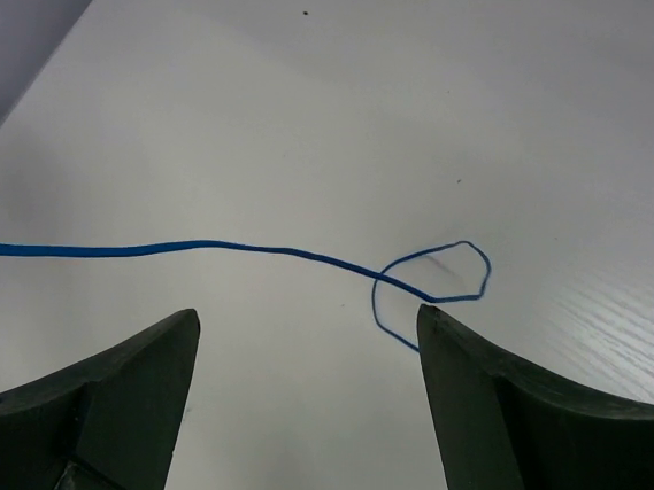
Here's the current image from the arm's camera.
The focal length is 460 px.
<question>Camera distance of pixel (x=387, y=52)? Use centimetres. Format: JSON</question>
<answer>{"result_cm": 33.8}</answer>
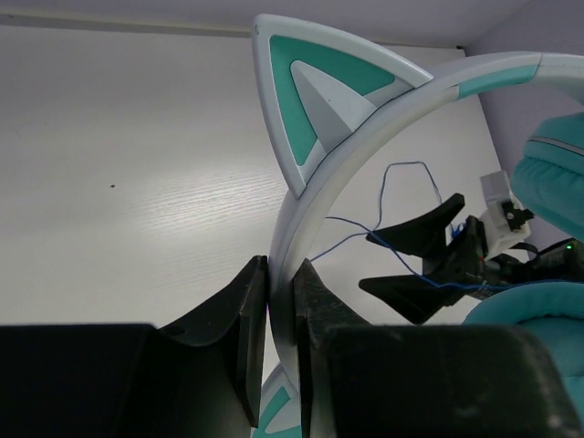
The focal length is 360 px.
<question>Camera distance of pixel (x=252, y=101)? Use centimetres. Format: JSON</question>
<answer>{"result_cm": 55.6}</answer>
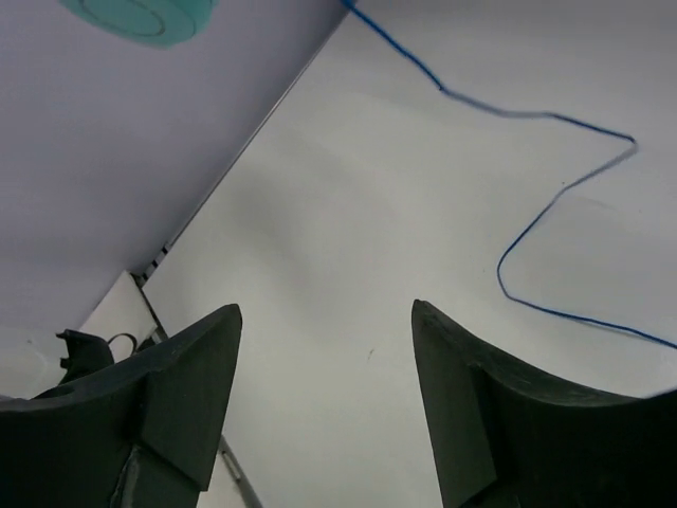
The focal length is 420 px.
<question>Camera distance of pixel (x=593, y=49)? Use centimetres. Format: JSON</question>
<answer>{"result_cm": 41.5}</answer>
